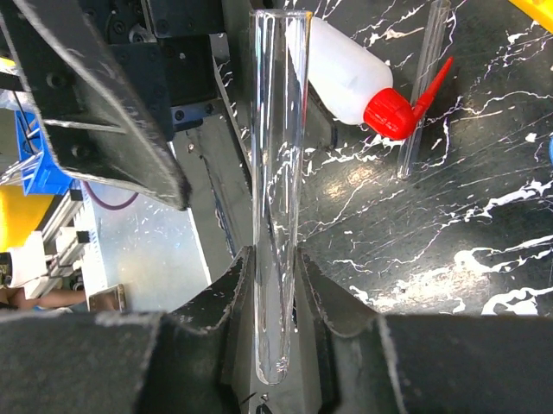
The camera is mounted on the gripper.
Query: Work out how far the spot at (333, 257) is from the camera's viewpoint.
Result: About 34.9 centimetres.
Query: Work out how far the spot at (452, 28) is from the camera's viewpoint.
Result: About 27.6 centimetres.
Query: Work out how far the spot at (155, 232) is from the camera's viewpoint.
Result: About 57.3 centimetres.
Query: Work out how far the spot at (1, 191) is from the camera's viewpoint.
Result: About 156.7 centimetres.
Query: Work out how far the spot at (36, 168) is from the camera's viewpoint.
Result: About 74.1 centimetres.
Query: Work out how far the spot at (279, 40) is from the camera's viewpoint.
Result: About 9.3 centimetres.
Query: Give me the range from the camera to the spot at (41, 44).
Result: About 13.1 centimetres.
